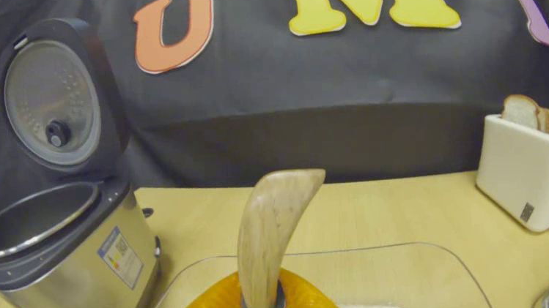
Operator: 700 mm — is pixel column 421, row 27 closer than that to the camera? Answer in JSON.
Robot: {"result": true}
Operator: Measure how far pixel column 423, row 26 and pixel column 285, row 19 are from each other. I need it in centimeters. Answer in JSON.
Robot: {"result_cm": 30.8}
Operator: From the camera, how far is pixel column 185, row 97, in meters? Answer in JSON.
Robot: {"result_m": 0.625}
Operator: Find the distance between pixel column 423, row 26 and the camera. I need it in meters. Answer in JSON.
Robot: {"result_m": 0.375}
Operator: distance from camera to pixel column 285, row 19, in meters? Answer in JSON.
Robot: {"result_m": 0.480}
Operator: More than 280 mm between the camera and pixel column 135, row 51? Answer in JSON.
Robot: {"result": true}
